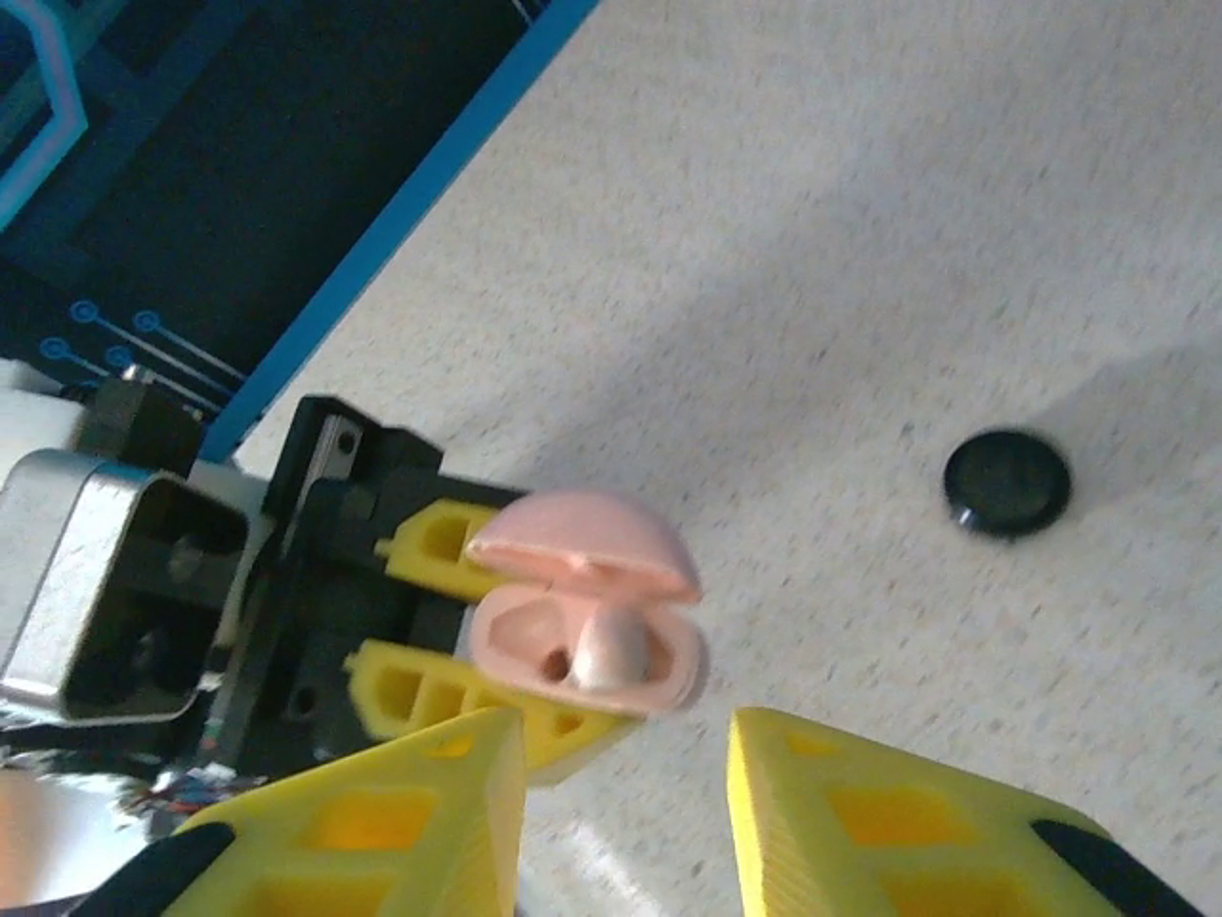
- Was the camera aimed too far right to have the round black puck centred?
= no
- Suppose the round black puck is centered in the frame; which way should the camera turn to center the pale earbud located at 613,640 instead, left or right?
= left
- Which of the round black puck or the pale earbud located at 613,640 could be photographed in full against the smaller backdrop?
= the pale earbud
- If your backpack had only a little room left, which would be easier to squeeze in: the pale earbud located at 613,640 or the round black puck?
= the pale earbud
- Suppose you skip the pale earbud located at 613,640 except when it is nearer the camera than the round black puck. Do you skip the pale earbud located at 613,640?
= no
